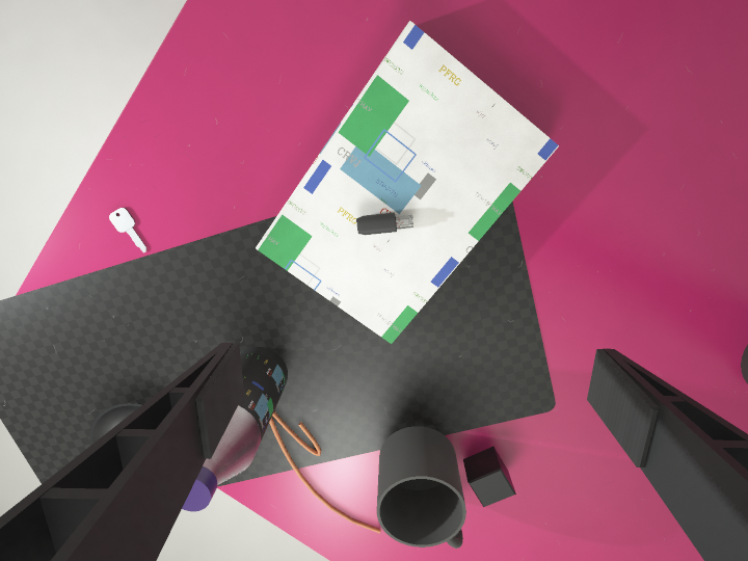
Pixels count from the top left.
the bottle seen at (244, 424)/the cube seen at (488, 477) closer to jaws:
the bottle
the mug seen at (420, 500) left-right relation to gripper:
right
point (514, 329) offset from the gripper tips along pointing direction:
31.0 cm
the key seen at (127, 225) horizontal side vs hand:
left
gripper approach offset of the key seen at (127, 225):
32.0 cm
the plug seen at (383, 222) lateral offset relative to the gripper:
left by 0.8 cm
